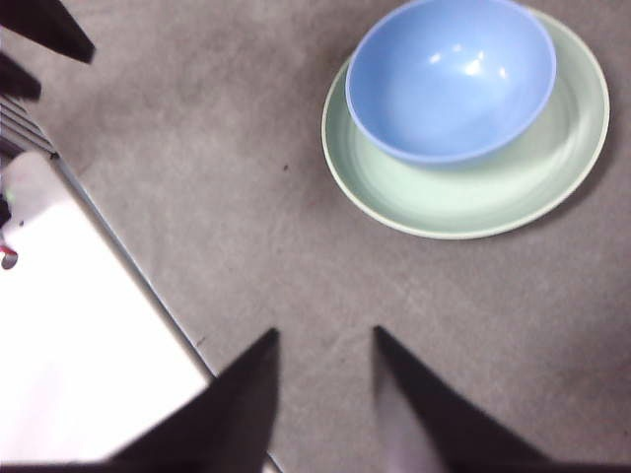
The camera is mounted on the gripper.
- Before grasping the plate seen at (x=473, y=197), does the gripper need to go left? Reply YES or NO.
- NO.
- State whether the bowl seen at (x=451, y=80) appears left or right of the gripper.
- Right.
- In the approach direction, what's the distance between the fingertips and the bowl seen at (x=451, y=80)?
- About 10.6 inches.
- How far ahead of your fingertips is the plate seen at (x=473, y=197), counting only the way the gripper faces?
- About 7.8 inches.
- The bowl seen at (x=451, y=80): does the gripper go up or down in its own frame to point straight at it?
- Up.
